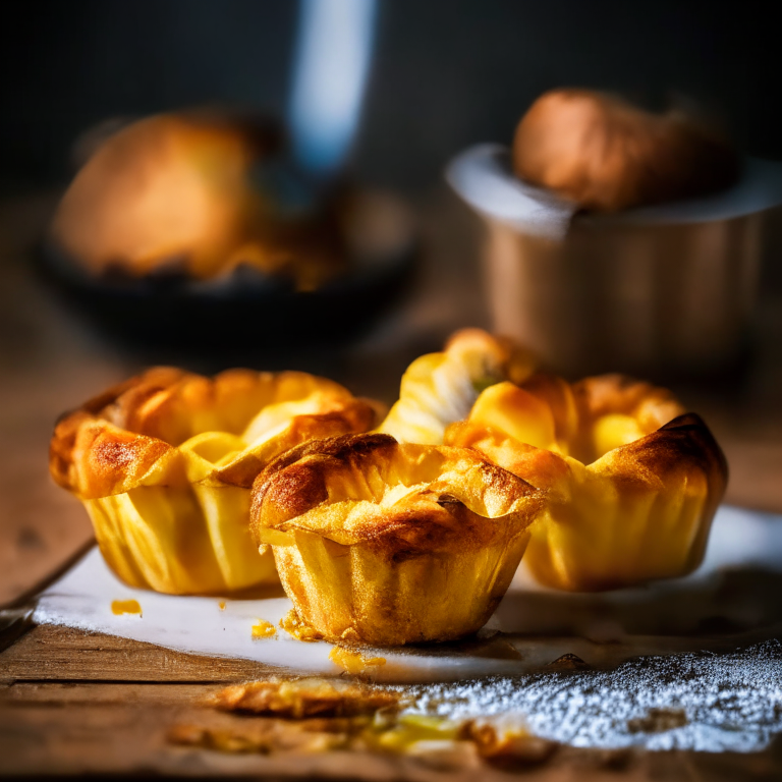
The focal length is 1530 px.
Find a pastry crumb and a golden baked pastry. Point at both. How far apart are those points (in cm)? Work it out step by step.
Pastry crumb: at (304, 699), depth ≈ 37.7 cm
Golden baked pastry: at (190, 467), depth ≈ 41.4 cm
Offset in the image plane ≈ 6.4 cm
Depth offset = 41.4 - 37.7 = 3.7 cm
Total distance = √(offset in the image plane² + depth offset²) = √(6.4² + 3.7²) = 7.4 cm
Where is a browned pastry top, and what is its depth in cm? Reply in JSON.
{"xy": [391, 495], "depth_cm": 39.6}
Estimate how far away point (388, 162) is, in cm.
55.4
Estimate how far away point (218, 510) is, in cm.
42.0
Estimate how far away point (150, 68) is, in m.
0.562
